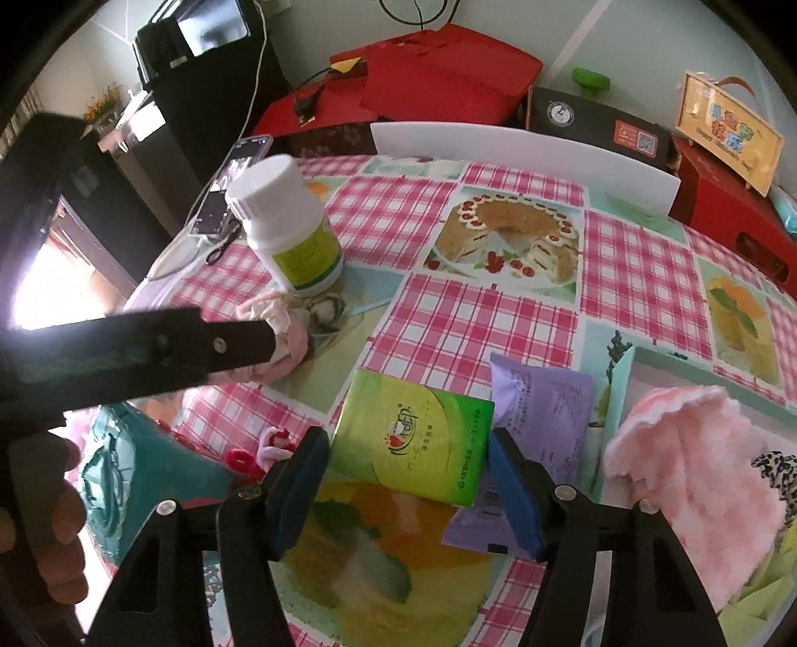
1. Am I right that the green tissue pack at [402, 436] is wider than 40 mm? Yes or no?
Yes.
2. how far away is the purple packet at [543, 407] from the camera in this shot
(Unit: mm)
139
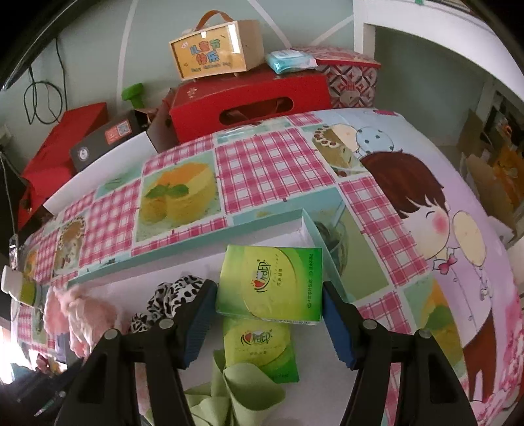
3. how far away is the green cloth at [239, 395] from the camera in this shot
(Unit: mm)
91
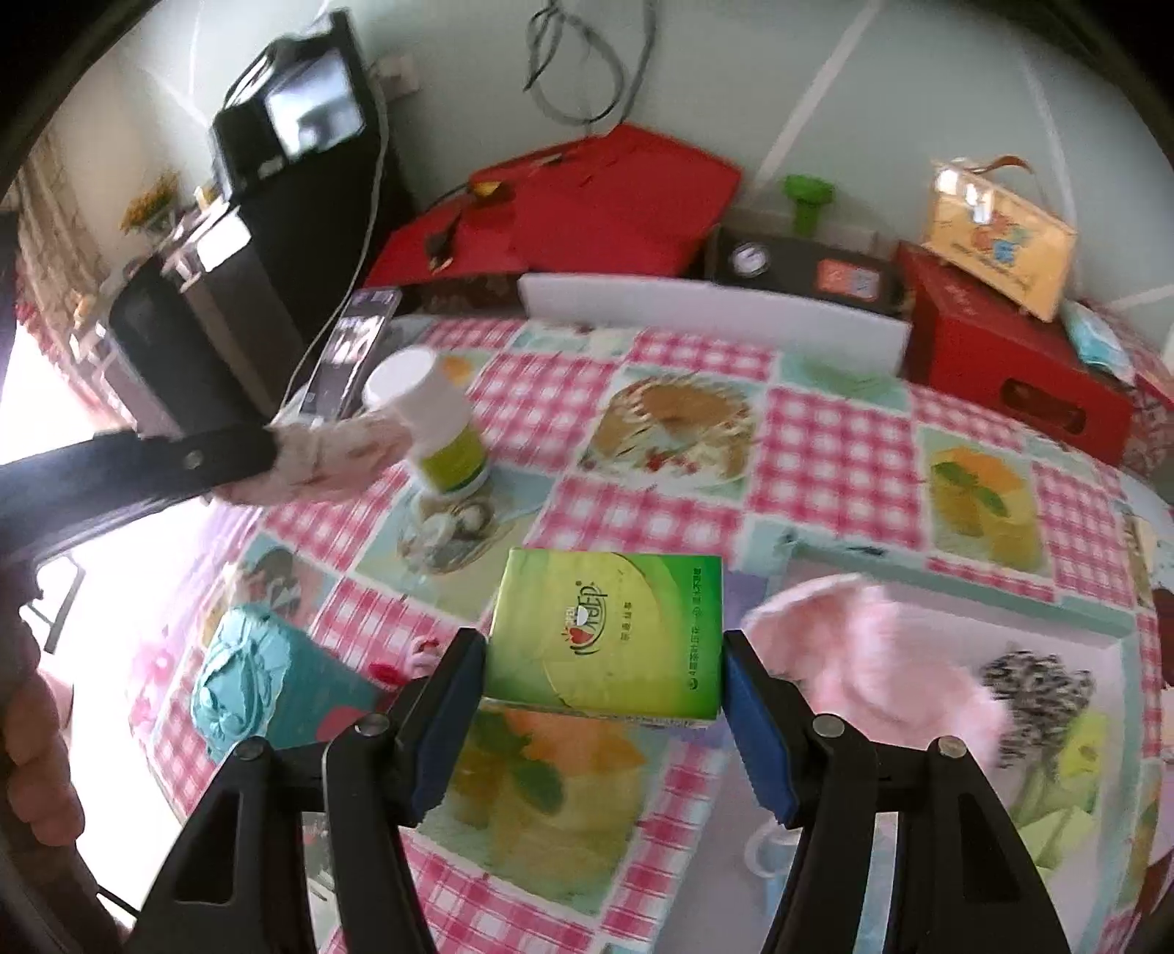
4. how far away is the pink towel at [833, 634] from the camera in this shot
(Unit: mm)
164
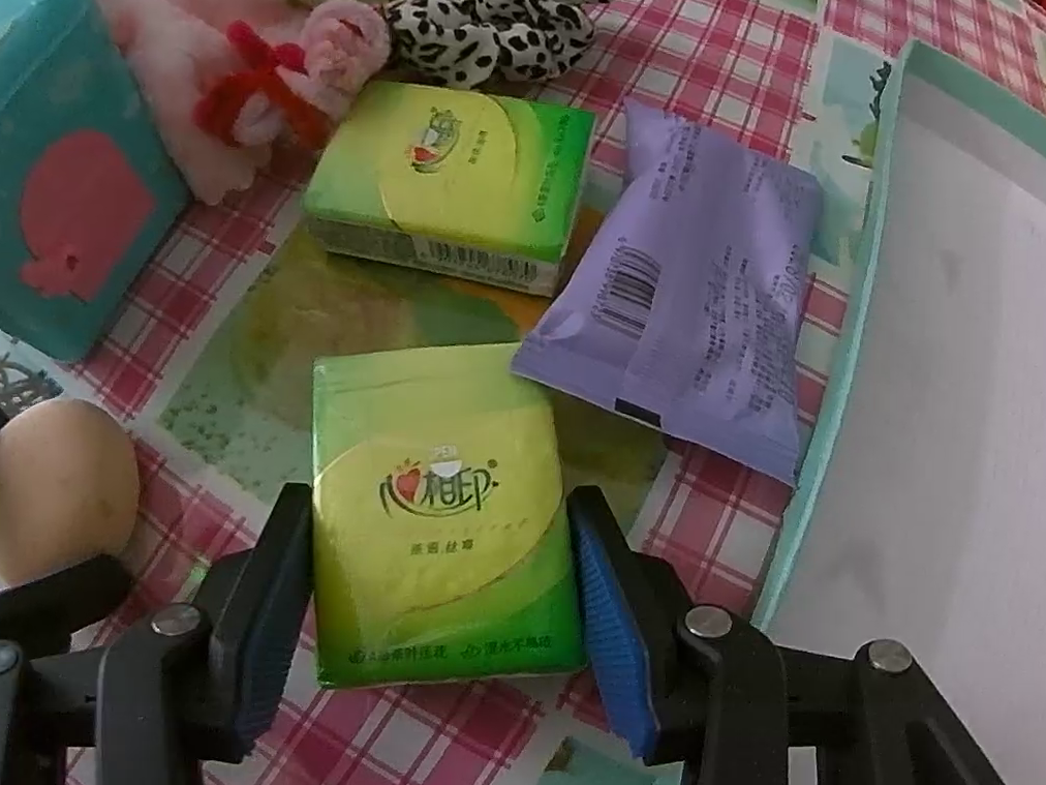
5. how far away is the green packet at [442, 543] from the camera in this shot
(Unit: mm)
104
